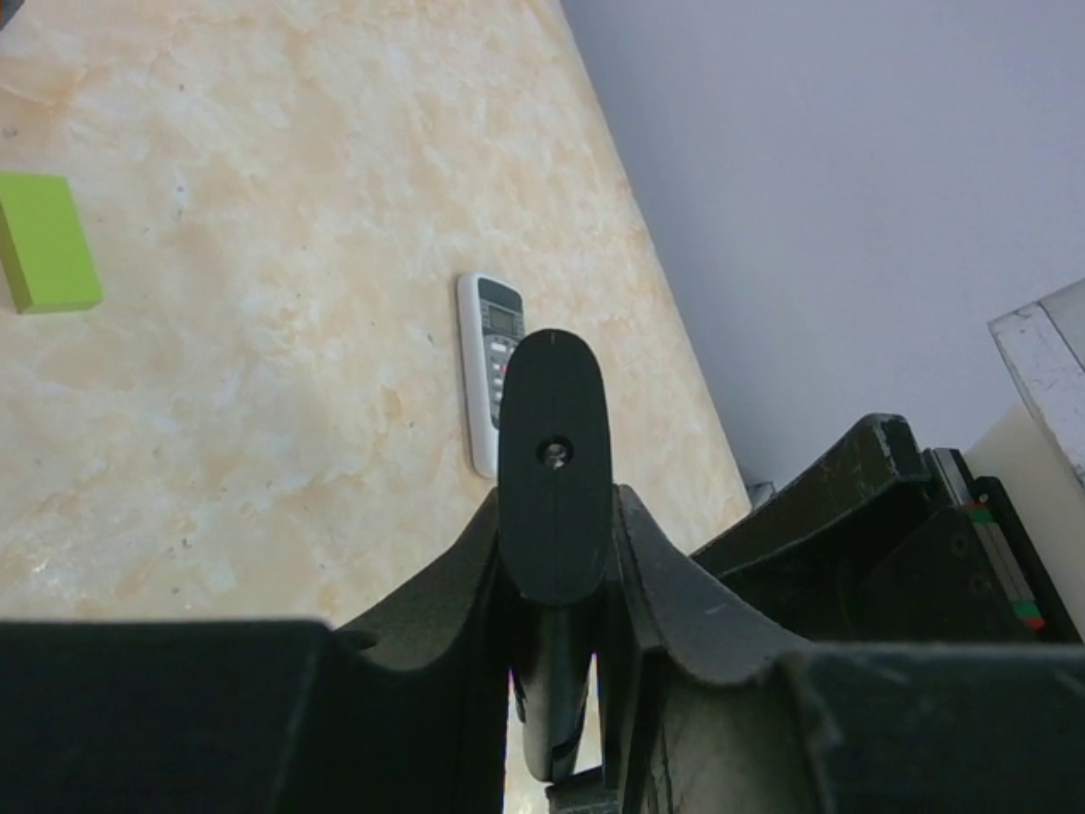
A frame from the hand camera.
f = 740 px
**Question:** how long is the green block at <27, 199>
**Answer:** 2.1 inches

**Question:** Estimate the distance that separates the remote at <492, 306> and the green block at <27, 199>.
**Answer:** 10.2 inches

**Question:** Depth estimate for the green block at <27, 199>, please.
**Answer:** 10.6 inches

